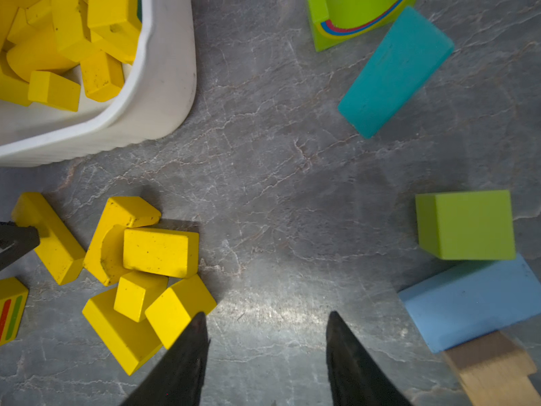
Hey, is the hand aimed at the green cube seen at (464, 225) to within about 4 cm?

no

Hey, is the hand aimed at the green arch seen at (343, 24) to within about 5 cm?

no

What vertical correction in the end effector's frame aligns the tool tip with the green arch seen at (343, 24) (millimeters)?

up 114 mm

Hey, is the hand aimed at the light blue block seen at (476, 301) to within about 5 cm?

no

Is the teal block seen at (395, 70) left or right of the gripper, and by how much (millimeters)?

right 68 mm

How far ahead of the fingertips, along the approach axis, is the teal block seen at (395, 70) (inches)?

3 in

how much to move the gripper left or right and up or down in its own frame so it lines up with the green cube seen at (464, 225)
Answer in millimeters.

right 95 mm, up 28 mm

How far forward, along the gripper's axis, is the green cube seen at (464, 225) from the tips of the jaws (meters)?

0.03 m

